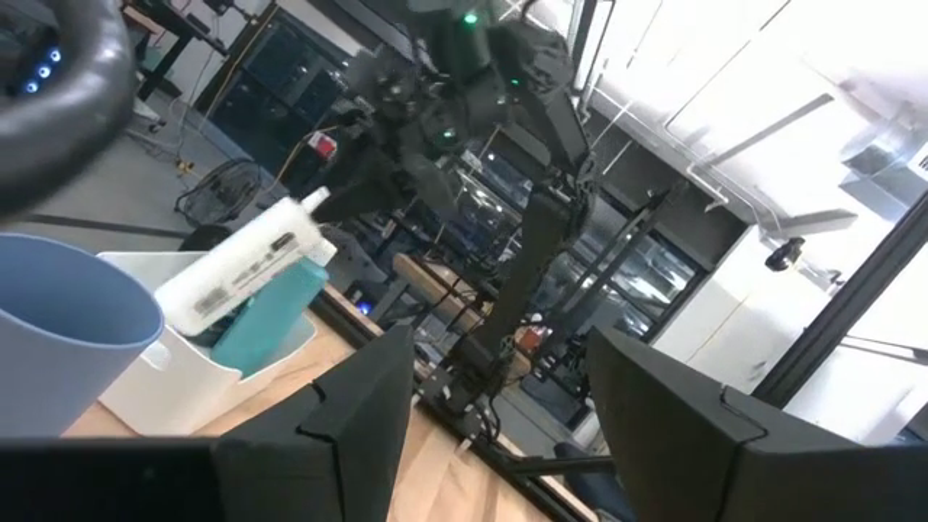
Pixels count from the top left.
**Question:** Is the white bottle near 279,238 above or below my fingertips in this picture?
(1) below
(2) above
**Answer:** (2)

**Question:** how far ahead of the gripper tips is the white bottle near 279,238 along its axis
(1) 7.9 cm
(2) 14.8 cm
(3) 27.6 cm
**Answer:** (3)

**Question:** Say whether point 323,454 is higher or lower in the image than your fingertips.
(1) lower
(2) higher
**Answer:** (1)

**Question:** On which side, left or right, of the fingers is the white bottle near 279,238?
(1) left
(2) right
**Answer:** (1)

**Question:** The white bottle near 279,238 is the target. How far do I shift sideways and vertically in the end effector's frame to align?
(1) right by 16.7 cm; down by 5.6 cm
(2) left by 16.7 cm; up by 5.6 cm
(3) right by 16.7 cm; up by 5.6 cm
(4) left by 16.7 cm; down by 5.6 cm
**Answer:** (4)

